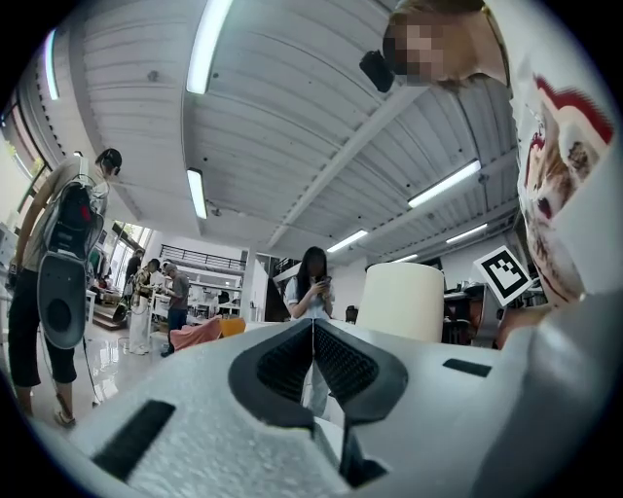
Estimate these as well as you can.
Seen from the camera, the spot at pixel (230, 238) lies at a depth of 3909mm.
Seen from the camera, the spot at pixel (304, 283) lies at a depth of 1214mm.
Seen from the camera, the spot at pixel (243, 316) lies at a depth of 3132mm.
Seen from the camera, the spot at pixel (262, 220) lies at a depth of 3243mm.
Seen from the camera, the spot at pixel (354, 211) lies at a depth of 2916mm.
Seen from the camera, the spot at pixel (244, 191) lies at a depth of 2375mm.
